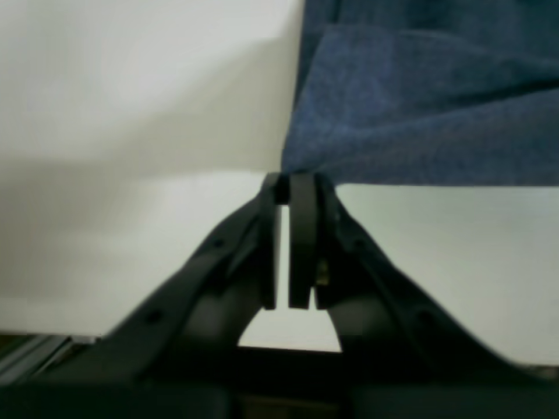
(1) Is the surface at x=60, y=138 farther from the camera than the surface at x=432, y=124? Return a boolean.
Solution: True
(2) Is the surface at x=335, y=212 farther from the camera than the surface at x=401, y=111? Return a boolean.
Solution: False
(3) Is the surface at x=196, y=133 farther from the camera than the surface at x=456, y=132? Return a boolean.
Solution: True
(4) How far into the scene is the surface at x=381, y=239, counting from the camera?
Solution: Approx. 18 cm.
